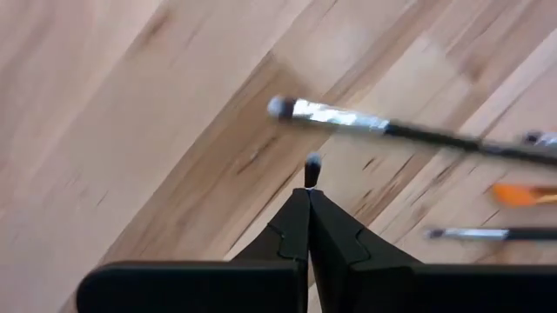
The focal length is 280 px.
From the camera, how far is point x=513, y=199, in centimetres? 13.7 cm
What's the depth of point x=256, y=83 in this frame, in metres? 0.118 m
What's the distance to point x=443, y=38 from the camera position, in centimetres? 12.2 cm
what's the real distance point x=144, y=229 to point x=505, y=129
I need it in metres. 0.174 m
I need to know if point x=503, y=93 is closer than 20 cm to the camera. yes
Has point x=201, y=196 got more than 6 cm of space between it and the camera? yes
